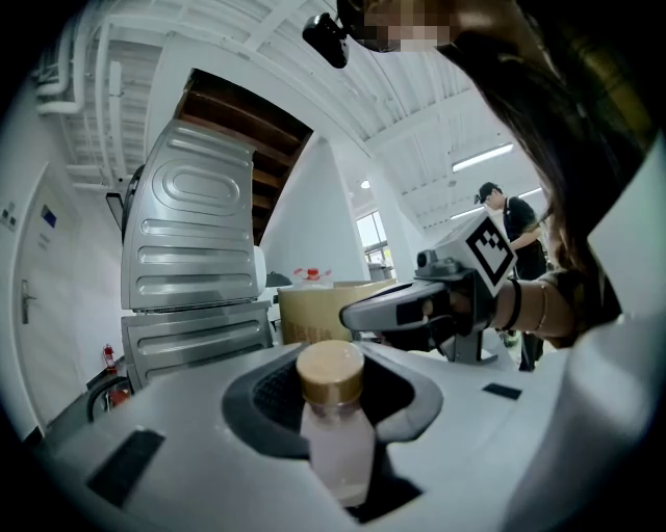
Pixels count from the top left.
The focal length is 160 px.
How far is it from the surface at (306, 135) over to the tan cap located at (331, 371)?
75.6 inches
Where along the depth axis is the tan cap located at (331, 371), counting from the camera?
2.8 inches
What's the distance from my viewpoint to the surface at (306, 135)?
52.7 inches
